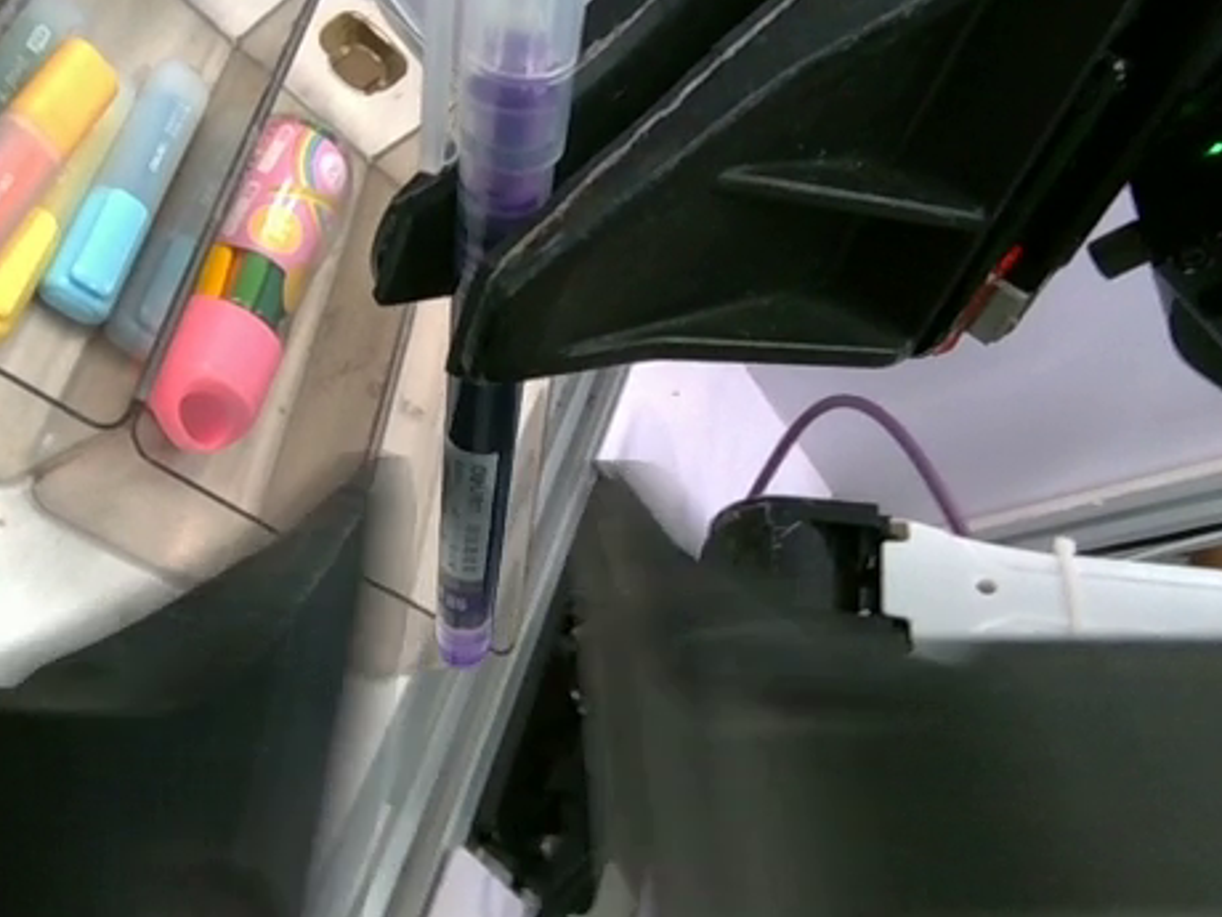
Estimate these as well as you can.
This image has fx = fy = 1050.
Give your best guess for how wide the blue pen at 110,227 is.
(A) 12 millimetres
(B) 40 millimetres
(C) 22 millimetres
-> C
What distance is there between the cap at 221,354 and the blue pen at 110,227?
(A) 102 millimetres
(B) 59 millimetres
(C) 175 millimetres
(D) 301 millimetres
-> B
